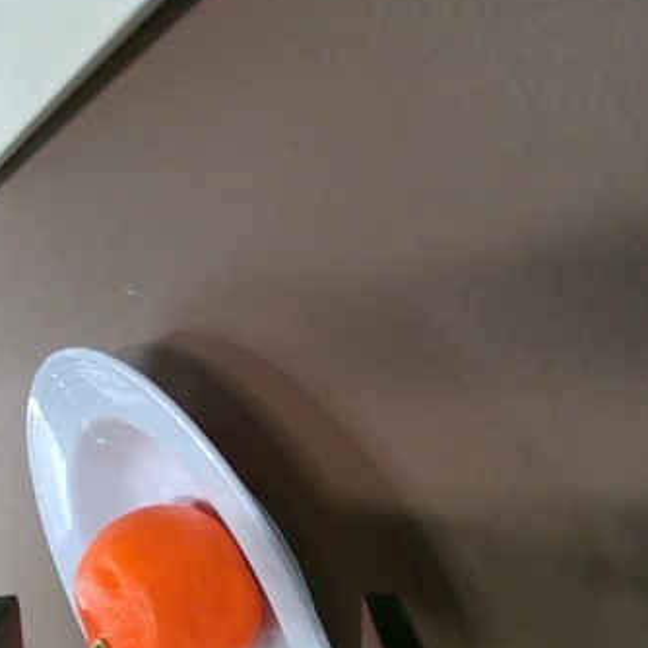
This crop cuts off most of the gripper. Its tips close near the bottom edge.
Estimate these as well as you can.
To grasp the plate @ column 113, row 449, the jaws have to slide left.
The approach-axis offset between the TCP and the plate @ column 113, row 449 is 15.7 cm.
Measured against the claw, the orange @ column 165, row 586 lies left.
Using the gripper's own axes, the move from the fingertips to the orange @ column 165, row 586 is 1.4 cm left, 3.1 cm down and 8.5 cm forward.
